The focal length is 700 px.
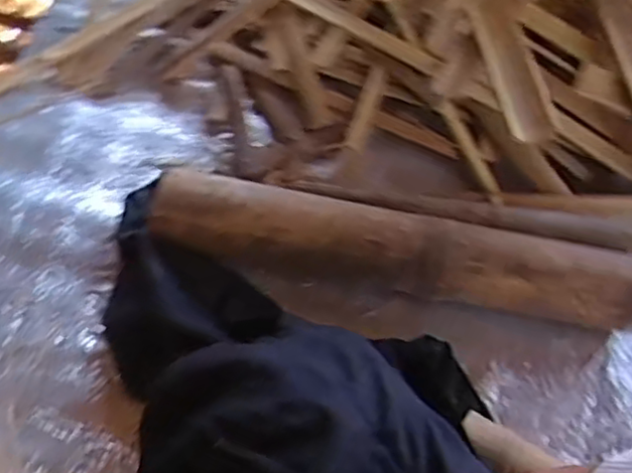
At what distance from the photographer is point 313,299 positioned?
0.764 metres

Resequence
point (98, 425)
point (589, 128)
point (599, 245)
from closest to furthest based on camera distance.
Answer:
1. point (98, 425)
2. point (599, 245)
3. point (589, 128)

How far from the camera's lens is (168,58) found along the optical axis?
101.5cm

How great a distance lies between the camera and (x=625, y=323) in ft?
2.444

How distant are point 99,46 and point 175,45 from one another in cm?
10.9

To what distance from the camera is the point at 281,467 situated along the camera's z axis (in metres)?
0.524

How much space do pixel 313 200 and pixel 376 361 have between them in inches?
8.49

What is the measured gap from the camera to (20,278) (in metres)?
0.769

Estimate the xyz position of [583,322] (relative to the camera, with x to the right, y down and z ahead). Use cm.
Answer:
(28.4, 9.2, 74.7)

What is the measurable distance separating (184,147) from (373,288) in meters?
0.321

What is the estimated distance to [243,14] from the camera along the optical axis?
1.000 meters

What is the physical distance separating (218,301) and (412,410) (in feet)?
0.818

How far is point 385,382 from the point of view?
0.590 metres

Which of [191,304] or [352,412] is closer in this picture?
[352,412]

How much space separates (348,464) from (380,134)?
0.503 metres

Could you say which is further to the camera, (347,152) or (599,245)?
(347,152)

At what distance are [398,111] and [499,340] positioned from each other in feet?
1.162

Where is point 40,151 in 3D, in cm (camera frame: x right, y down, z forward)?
(-35.4, -11.0, 88.7)

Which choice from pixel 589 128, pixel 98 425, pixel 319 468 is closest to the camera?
pixel 319 468

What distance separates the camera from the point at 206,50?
1002 mm

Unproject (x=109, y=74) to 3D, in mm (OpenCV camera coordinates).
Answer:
(-304, -238, 1017)

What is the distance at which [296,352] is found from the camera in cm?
60.0

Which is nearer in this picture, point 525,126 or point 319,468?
point 319,468
